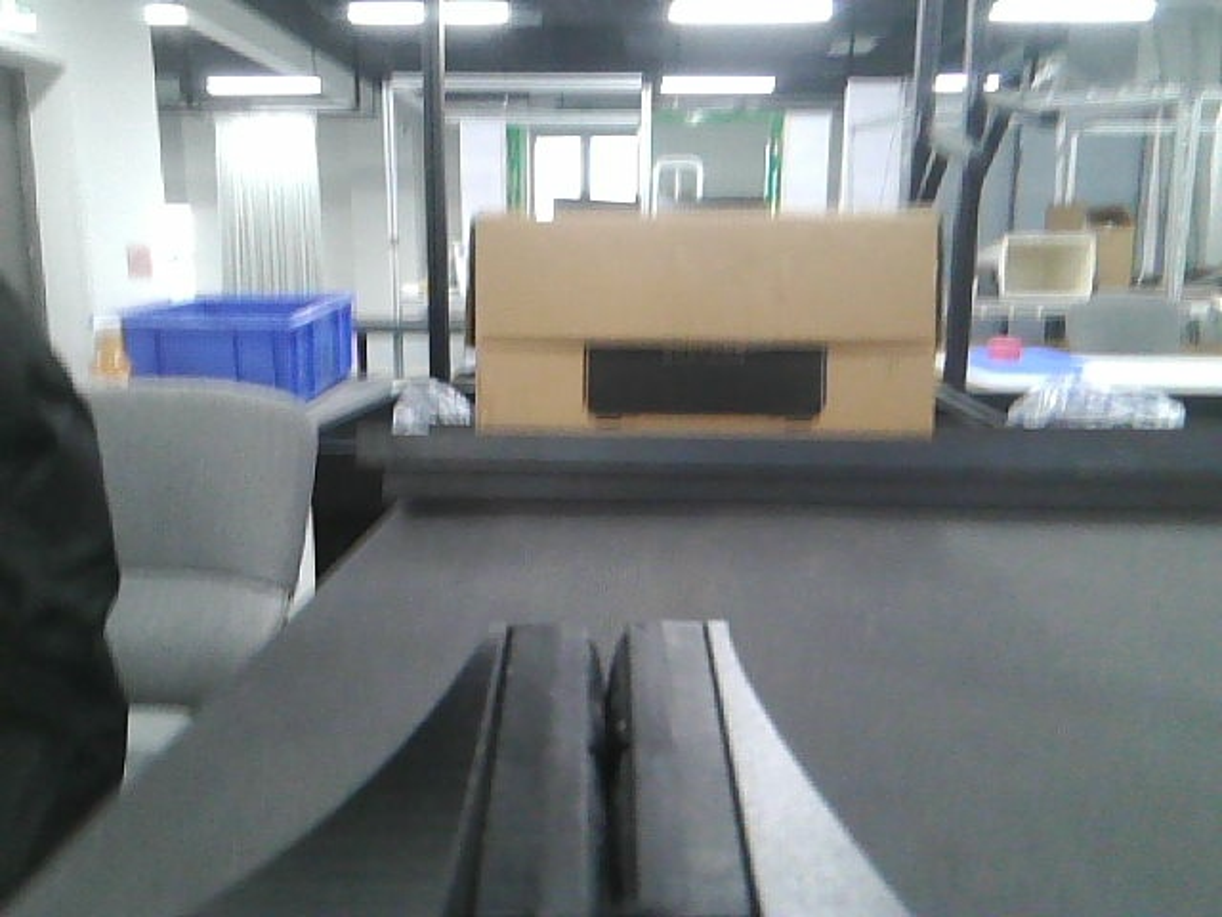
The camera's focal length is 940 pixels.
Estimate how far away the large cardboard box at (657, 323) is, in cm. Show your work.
Real span ≈ 43.7 cm
Edge pixels: (478, 323), (934, 323)
Apparent span = 934 - 478 = 456 px
Depth = focal length · real span / apparent span = 940 · 43.7 / 456 = 90.1 cm
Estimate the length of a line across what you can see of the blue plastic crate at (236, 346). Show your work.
Real span ≈ 37.4 cm
Edge pixels: (126, 346), (352, 346)
Apparent span = 352 - 126 = 226 px
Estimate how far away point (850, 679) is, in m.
0.579
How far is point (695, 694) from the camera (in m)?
0.095
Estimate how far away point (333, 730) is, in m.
0.520
